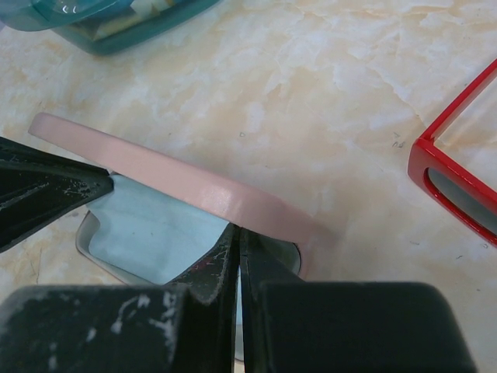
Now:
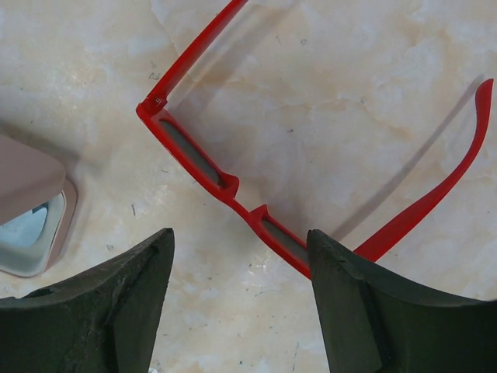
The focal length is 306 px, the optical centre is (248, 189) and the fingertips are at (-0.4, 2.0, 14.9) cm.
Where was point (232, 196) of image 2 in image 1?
out of view
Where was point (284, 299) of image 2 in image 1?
out of view
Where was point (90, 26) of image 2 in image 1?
[334, 112]
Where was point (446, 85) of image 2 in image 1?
out of view
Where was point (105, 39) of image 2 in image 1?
[347, 120]
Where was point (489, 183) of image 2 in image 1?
out of view
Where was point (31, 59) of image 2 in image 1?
[279, 142]
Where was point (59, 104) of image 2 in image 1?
[298, 176]
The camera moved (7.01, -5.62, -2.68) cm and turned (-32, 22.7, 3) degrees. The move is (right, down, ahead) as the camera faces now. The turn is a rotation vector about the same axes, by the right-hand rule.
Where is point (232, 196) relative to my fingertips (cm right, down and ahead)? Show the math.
Same point in image 1: out of view, so can't triangulate
Depth ≈ 16.3 cm
Right of the camera = (x − centre x) × depth ÷ focal length = (232 − 248) × 16.3 ÷ 306 = -0.9 cm
Down from the camera = (y − centre y) × depth ÷ focal length = (196 − 189) × 16.3 ÷ 306 = 0.4 cm
From the fingertips = (right, down, depth) − fingertips = (-0.9, 0.4, 16.3) − (-0.4, 2.0, 14.9) = (-0.5, -1.6, 1.4) cm
Between the fingers? no
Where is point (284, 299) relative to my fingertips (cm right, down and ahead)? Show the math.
Same point in image 1: out of view, so can't triangulate
Depth ≈ 20.8 cm
Right of the camera = (x − centre x) × depth ÷ focal length = (284 − 248) × 20.8 ÷ 306 = 2.4 cm
Down from the camera = (y − centre y) × depth ÷ focal length = (299 − 189) × 20.8 ÷ 306 = 7.5 cm
From the fingertips = (right, down, depth) − fingertips = (2.4, 7.5, 20.8) − (-0.4, 2.0, 14.9) = (2.8, 5.5, 5.9) cm
Between the fingers? no
